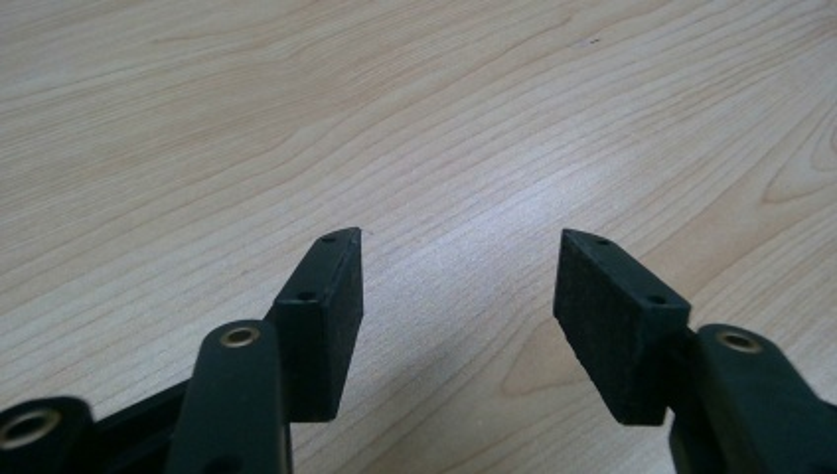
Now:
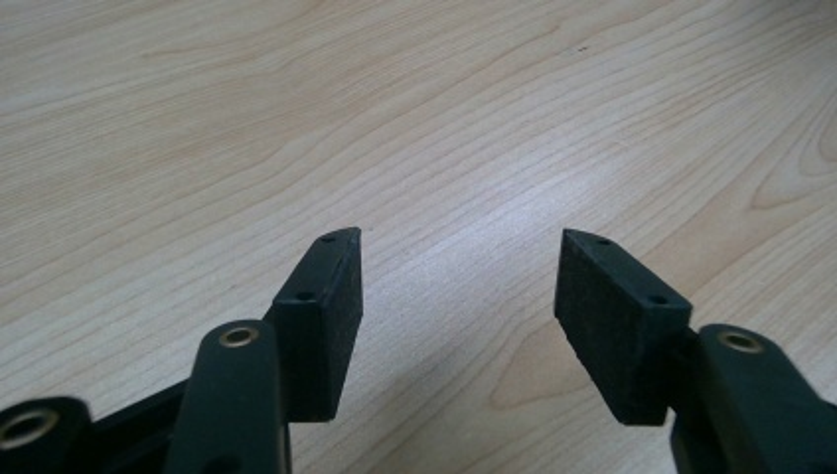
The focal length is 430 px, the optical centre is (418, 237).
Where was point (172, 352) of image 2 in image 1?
[184, 336]
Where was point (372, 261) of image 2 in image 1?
[383, 249]
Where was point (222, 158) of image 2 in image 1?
[233, 145]
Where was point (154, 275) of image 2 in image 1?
[166, 259]
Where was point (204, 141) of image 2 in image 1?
[215, 127]
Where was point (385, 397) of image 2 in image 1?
[397, 383]
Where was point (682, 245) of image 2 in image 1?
[693, 238]
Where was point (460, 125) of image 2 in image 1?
[472, 115]
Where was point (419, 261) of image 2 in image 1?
[431, 249]
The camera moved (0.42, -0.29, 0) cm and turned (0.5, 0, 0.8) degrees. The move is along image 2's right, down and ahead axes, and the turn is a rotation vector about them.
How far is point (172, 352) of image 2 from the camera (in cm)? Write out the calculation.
Same point in image 1: (184, 336)
Lens distortion: small
Without the rotation = (184, 336) rotated by (-0.5, 0, -0.8) degrees = (185, 343)
Disparity in x = 185 - 172 = 13 px
Pixels from centre = 185 - 418 = -233 px
Depth = (focal length * move right - pixels from centre * move ahead) / disparity = (430 * 0.42 - (-233) * 0) / 13 = (180.6 - 0) / 13 = 180.6 / 13 = 13.9 cm
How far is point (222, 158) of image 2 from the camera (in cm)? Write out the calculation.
Same point in image 1: (233, 145)
Lens distortion: small
Without the rotation = (233, 145) rotated by (-0.5, 0, -0.8) degrees = (232, 152)
Disparity in x = 232 - 222 = 10 px
Pixels from centre = 232 - 418 = -186 px
Depth = (focal length * move right - pixels from centre * move ahead) / disparity = (430 * 0.42 - (-186) * 0) / 10 = (180.6 - 0) / 10 = 180.6 / 10 = 18.1 cm
